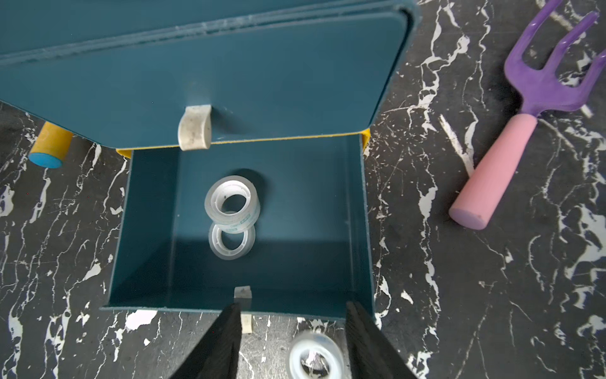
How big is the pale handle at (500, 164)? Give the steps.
Real size ≈ 10.5 cm
Edge pixels: (462, 225), (532, 115)
Apparent size = √((532 - 462)² + (225 - 115)²) = 130 px
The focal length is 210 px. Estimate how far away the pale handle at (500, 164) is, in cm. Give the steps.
Distance from the camera = focal length · real size / apparent size = 210 · 10.5 / 130 = 17.0 cm
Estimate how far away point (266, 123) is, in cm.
12.4
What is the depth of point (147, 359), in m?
0.199
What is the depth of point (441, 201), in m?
0.191
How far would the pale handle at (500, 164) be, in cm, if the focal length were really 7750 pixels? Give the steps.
Distance from the camera = focal length · real size / apparent size = 7750 · 10.5 / 130 = 626.0 cm
